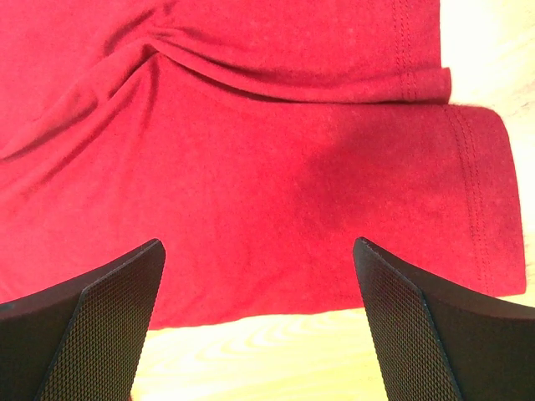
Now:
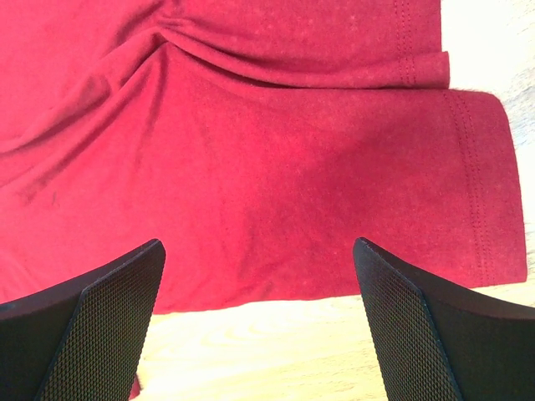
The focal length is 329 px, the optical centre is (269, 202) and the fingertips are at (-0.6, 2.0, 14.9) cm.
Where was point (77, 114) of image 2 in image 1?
[63, 126]
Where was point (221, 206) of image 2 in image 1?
[216, 220]
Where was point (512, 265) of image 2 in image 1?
[511, 278]
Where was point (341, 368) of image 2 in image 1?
[341, 380]
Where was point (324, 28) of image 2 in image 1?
[322, 41]
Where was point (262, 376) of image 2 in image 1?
[261, 390]
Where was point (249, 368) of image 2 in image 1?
[247, 383]
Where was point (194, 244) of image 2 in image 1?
[188, 259]
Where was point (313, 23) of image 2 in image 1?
[310, 36]
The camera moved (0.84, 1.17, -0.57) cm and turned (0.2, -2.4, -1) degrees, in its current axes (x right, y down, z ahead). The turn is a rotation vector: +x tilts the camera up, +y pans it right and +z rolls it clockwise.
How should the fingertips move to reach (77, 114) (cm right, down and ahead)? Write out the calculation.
In image 1: (63, 126)
Lens distortion: small, but the point shifts too little to triangulate reliably
Depth ≈ 29.3 cm
Right of the camera ≈ -17.4 cm
Down from the camera ≈ -7.9 cm
Offset = (right, down, depth) - fingertips = (-17.4, -7.9, 29.3) - (-0.6, 2.0, 14.9) = (-16.8, -9.9, 14.4) cm
Between the fingers? no
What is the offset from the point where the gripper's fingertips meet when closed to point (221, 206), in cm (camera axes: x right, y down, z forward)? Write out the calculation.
In image 1: (216, 220)
Lens distortion: small
Corrected for the turn = (216, 220) rotated by (-0.2, 2.4, 1) degrees = (230, 220)
Shift in y = 220 - 206 = 14 px
Pixels from centre = 220 - 202 = 18 px
Depth = (focal length · move down - pixels from centre · move ahead) / shift = (329 · 1.17 - 18 · (-0.57)) / 14 = (384.93 - (-10.26)) / 14 = 395.19 / 14 = 28.2 cm
Right of the camera = (x - centre x) · depth / focal length = (221 - 269) · 28.2 / 329 = -4.1 cm
Down from the camera = (y - centre y) · depth / focal length = (206 - 202) · 28.2 / 329 = 0.3 cm
Offset = (right, down, depth) - fingertips = (-4.1, 0.3, 28.2) - (-0.6, 2.0, 14.9) = (-3.5, -1.7, 13.3) cm
Between the fingers? no
